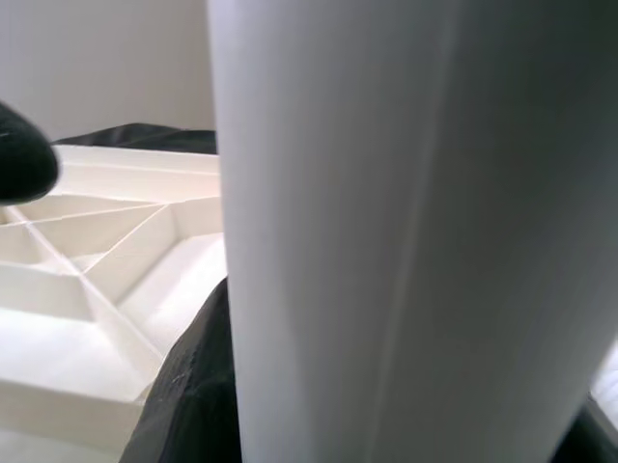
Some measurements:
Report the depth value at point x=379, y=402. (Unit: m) Approx. 0.063 metres
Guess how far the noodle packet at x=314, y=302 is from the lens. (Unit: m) I can't find the noodle packet in this picture.
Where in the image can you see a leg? x=385, y=241
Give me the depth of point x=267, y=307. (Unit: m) Approx. 0.062 metres
